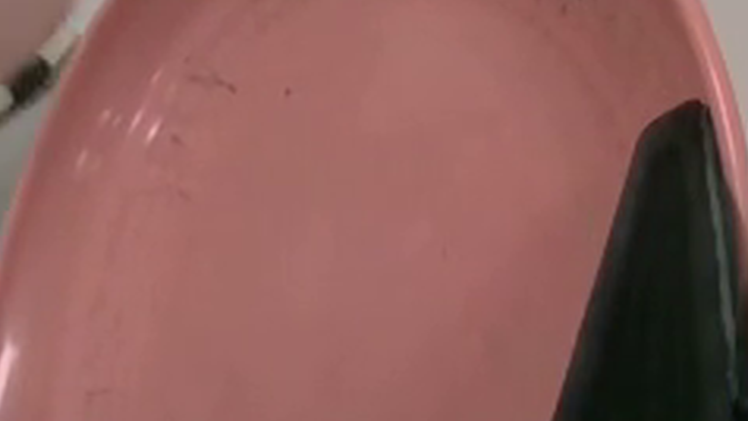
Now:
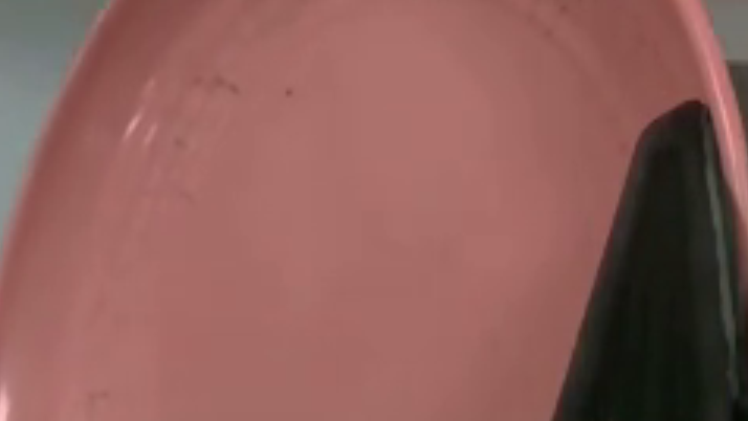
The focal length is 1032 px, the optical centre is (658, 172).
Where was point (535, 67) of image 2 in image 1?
moved
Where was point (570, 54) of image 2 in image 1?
moved
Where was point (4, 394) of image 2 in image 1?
moved
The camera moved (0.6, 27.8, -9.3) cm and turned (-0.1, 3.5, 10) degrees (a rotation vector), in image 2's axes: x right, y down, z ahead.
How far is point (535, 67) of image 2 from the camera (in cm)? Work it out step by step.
Same point in image 1: it moved, so can't triangulate
Estimated depth ≈ 15.0 cm
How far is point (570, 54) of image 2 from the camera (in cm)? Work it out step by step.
Same point in image 1: it moved, so can't triangulate
Estimated depth ≈ 14.6 cm
